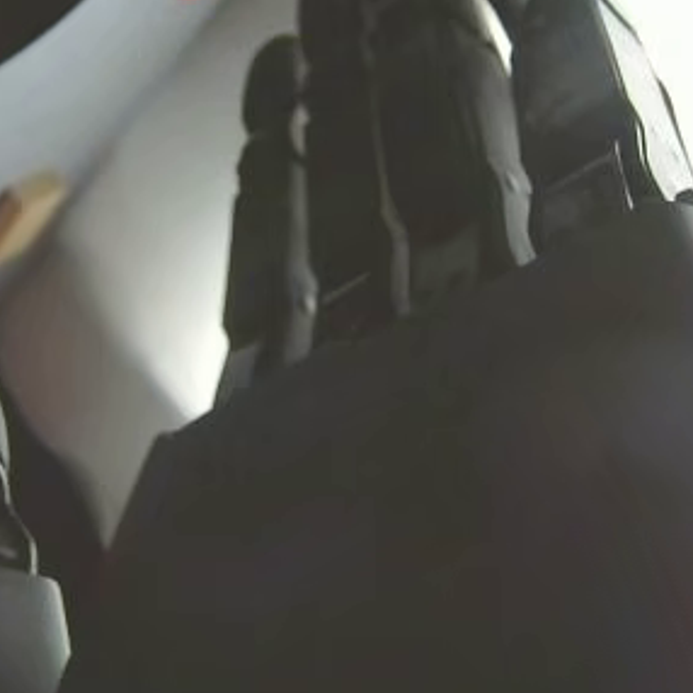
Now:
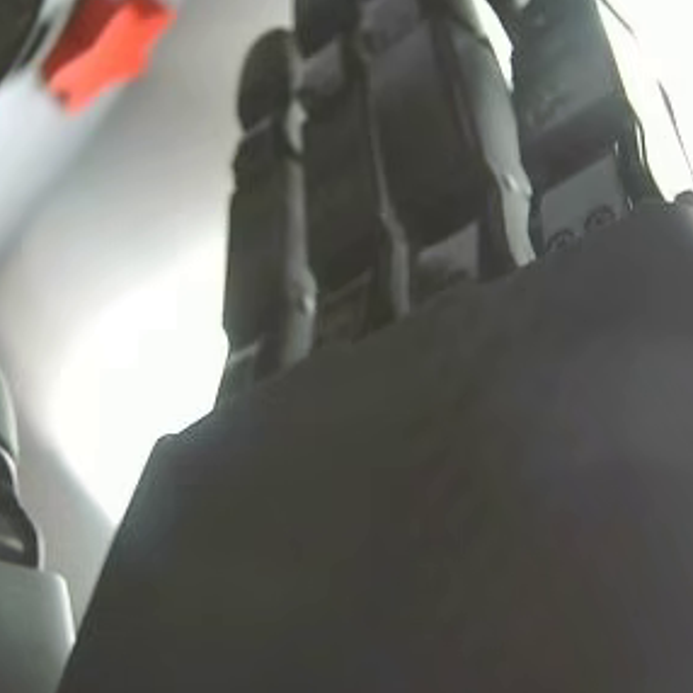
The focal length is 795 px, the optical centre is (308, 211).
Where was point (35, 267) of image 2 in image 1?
[131, 173]
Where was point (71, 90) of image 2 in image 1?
out of view
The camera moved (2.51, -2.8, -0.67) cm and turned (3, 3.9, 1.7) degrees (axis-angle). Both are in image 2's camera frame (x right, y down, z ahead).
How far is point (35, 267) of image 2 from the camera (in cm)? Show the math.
In image 1: (131, 173)
Lens distortion: small
Without the rotation = (131, 173) rotated by (-3, -3.9, -1.7) degrees = (73, 221)
Disparity in y = 221 − 267 = -46 px
Pixels from centre = 221 − 211 = 10 px
Depth = (focal length × move down − pixels from centre × move ahead) ÷ disparity = (795 × (-2.8) − 10 × (-0.67)) ÷ (-46) = (-2226 − (-6.7)) ÷ (-46) = -2219.3 ÷ (-46) = 48.2 cm
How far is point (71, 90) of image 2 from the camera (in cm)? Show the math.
In image 1: out of view, so can't triangulate
Depth ≈ 31.9 cm
